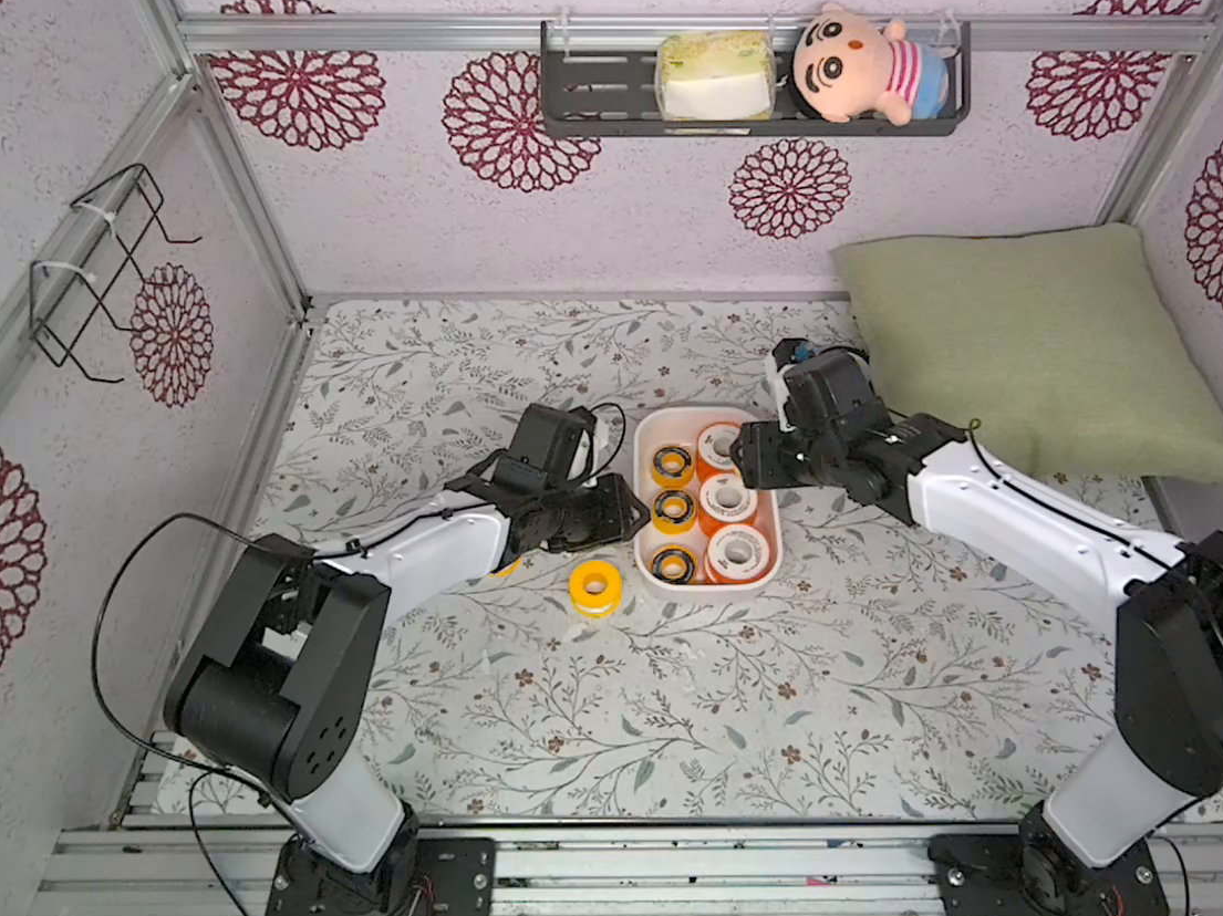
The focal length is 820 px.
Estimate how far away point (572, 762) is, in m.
0.829
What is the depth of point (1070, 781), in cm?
62.6
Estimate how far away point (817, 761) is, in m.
0.828
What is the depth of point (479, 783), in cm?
81.2
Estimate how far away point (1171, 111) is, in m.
1.024
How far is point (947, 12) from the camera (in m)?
0.938
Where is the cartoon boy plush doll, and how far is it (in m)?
(843, 66), 0.859 m
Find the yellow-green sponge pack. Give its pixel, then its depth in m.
(702, 76), 0.924 m
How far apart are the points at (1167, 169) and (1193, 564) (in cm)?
78.4
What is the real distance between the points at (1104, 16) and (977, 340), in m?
0.402
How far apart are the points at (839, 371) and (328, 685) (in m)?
0.446
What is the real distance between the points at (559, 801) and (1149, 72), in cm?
109.0
